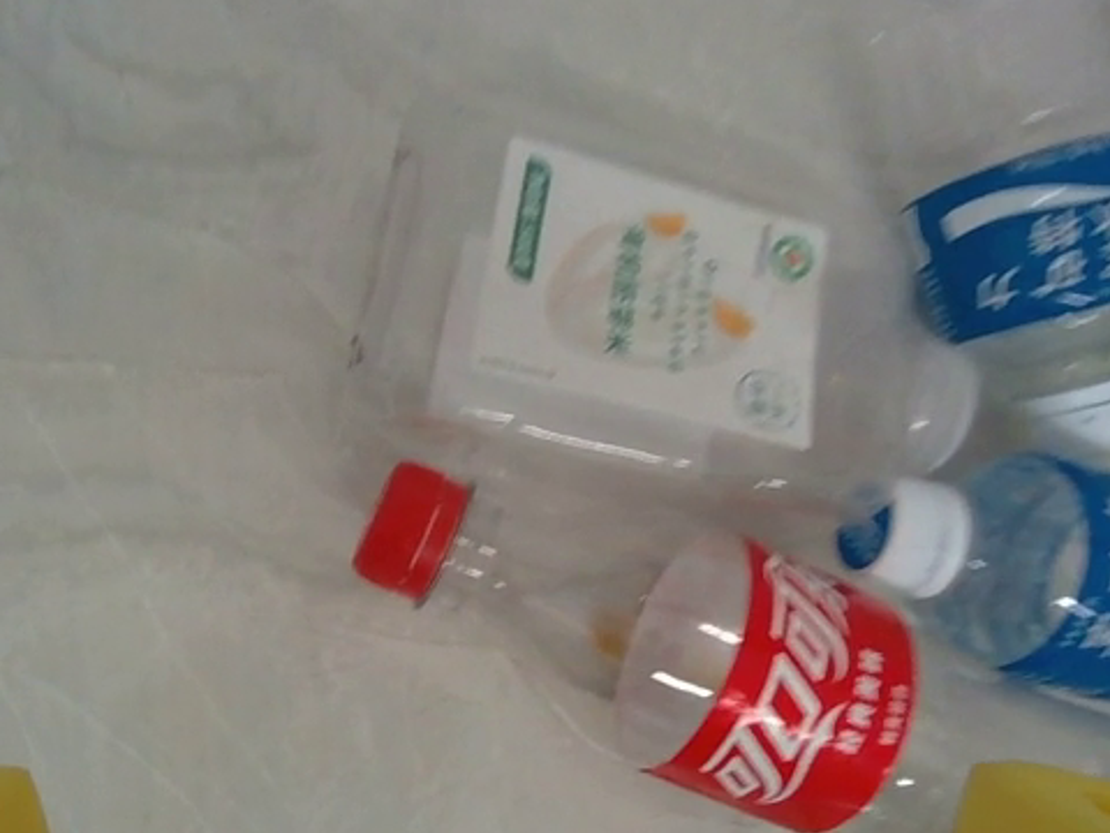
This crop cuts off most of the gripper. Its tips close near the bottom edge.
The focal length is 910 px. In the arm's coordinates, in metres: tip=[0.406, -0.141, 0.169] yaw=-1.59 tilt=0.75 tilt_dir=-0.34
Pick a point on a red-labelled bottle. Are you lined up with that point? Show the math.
Red-labelled bottle: pixel (764, 706)
Spot straight below the gripper: (331, 745)
Error right in the picture ≈ 0.084 m
Error up in the picture ≈ 0.010 m
Picture right, in the arm's axes = (cos(yaw), sin(yaw)) = (cos(-1.59), sin(-1.59)) = (-0.019, -1.000)
Picture up, in the arm's axes = (-sin(yaw), cos(yaw)) = (1.000, -0.019)
Move = error right × picture right + error up × picture up = 0.084 × (-0.019, -1.000) + 0.010 × (1.000, -0.019) = (0.008, -0.084) m
Goal = tip + move = (0.406, -0.141) + (0.008, -0.084) = (0.414, -0.225) m
Length of the move = √(0.008² + (-0.084)²) = 0.084 m
Lined up (within 0.02 m)? 0.084 ≥ 0.02, so no
